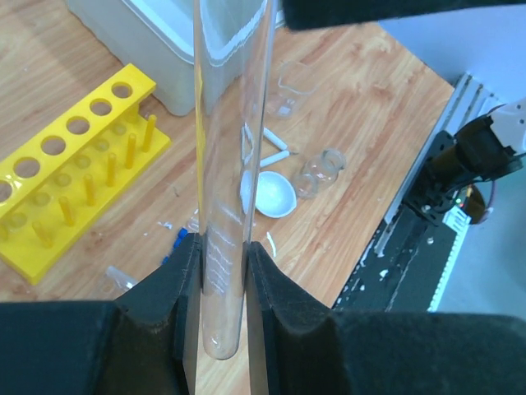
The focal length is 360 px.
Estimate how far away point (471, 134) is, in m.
0.494
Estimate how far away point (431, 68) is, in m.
0.787
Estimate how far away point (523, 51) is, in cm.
67.1
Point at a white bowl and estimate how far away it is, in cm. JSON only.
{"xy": [277, 201], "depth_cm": 47.4}
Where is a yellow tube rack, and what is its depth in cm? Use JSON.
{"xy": [98, 168], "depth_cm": 42.0}
